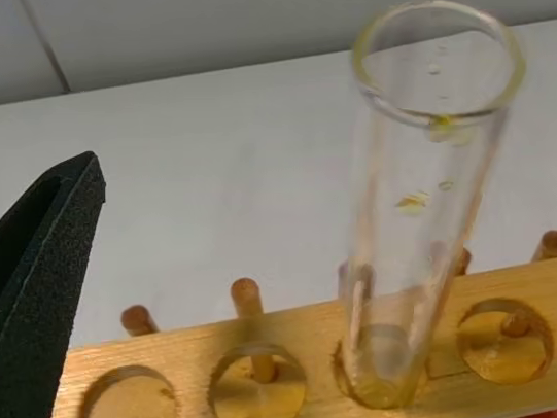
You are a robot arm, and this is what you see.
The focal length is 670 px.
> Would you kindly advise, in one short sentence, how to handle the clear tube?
Grip it gently and keep it upright, as it may be fragile and has some residue inside.
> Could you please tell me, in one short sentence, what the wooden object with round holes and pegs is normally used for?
It is normally used to hold test tubes upright.
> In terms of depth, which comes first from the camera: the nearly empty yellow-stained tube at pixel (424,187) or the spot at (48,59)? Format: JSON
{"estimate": "nearly empty yellow-stained tube at pixel (424,187)"}
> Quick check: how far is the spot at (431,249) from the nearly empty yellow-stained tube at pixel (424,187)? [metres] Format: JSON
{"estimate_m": 0.016}
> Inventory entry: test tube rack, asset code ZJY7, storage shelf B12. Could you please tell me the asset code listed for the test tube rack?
Asset code ZJY7
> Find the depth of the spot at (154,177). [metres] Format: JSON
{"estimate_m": 0.305}
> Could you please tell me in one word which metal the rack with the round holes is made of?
Wood
